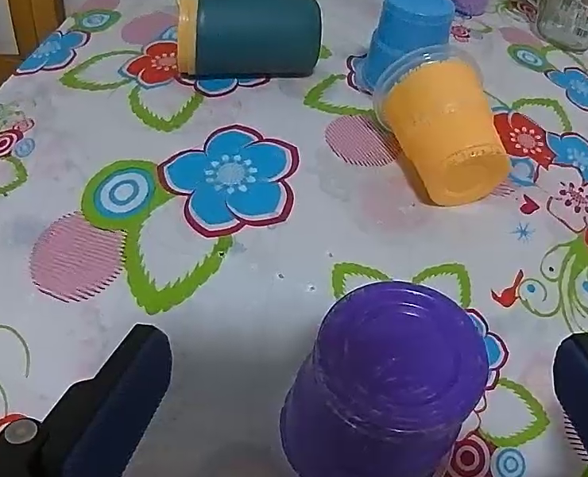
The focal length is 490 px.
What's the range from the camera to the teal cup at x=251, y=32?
0.334 metres
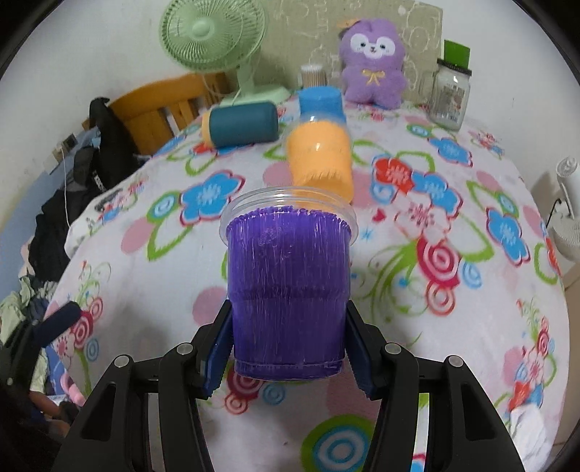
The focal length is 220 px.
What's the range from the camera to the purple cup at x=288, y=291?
0.085 metres
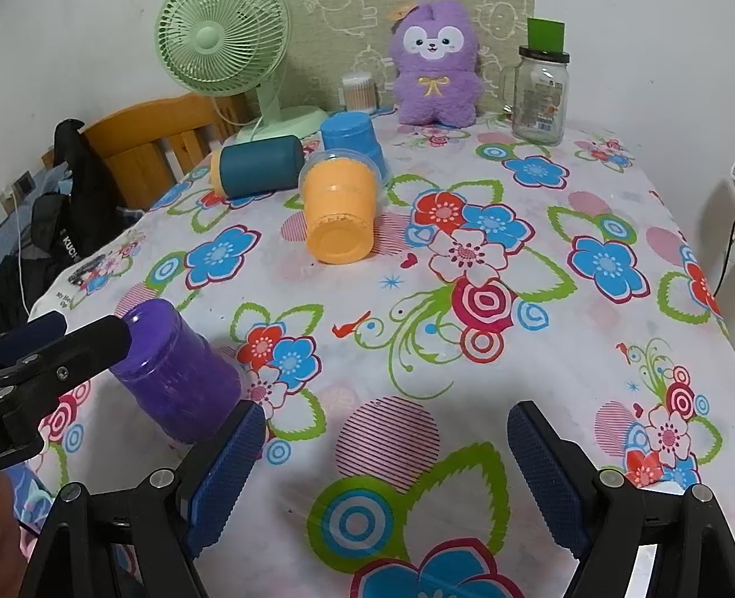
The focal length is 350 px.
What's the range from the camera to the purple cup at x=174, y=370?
0.156 metres
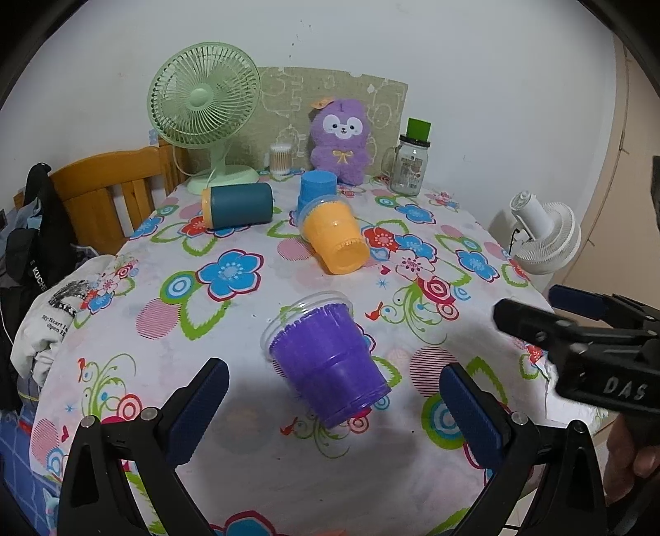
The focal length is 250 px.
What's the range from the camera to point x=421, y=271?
0.331 metres
